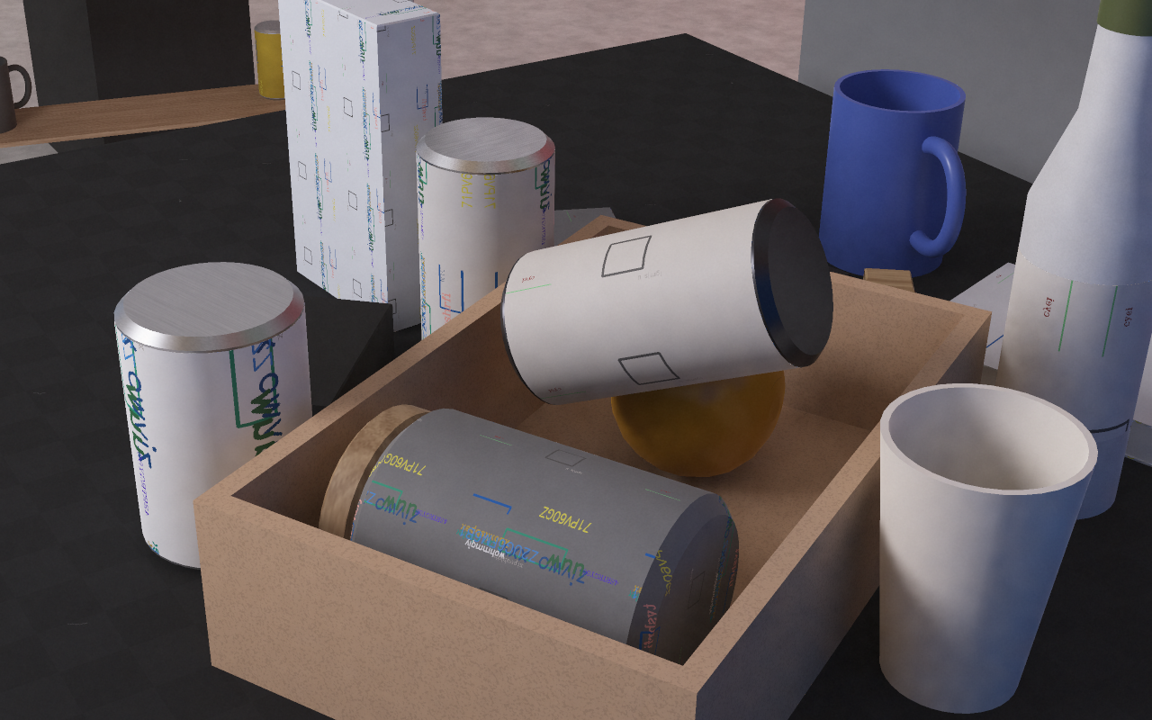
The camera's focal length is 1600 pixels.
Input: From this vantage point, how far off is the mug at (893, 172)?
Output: Roughly 885 millimeters
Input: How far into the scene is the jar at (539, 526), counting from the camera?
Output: Roughly 552 millimeters
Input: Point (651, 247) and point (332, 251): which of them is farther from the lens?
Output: Point (332, 251)
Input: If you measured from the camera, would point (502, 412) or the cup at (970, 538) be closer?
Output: The cup at (970, 538)
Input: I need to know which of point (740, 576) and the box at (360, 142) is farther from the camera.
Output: The box at (360, 142)
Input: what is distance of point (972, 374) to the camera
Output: Roughly 713 millimeters
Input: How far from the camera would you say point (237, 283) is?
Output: Roughly 646 millimeters
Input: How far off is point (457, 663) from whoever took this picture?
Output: Roughly 536 millimeters
